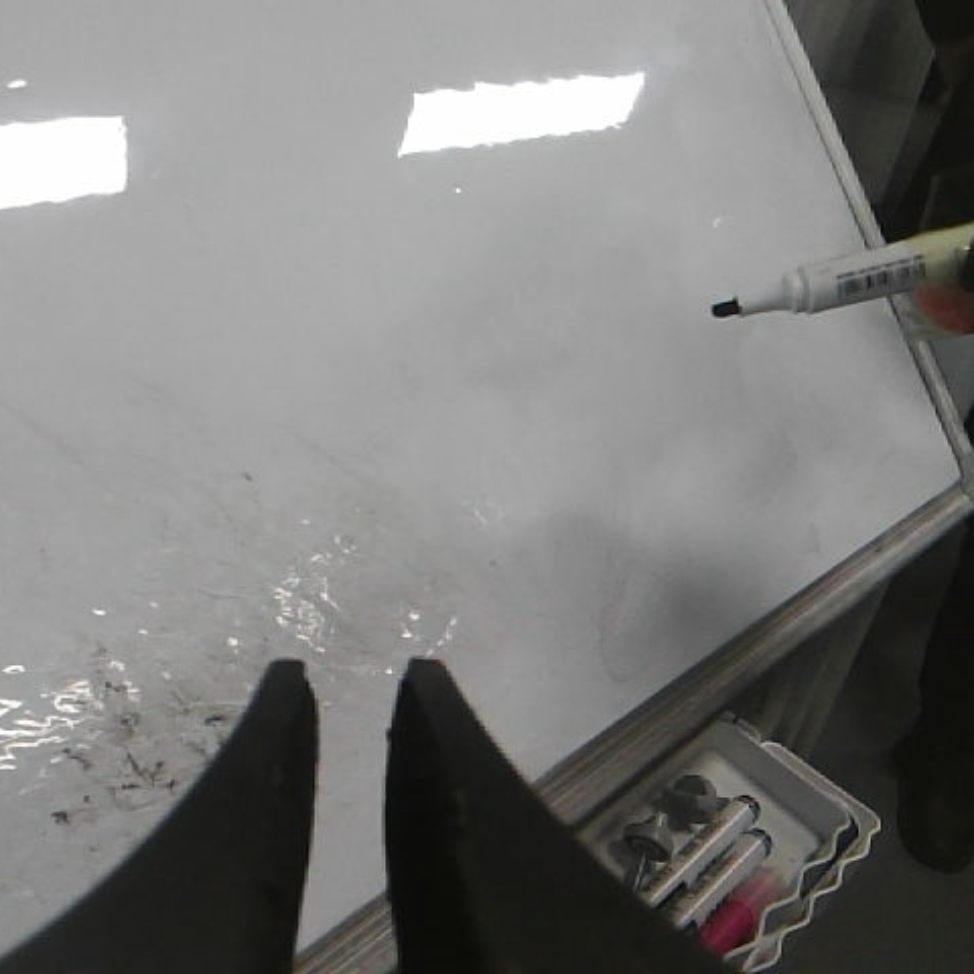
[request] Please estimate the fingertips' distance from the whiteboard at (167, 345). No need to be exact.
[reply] 7 in
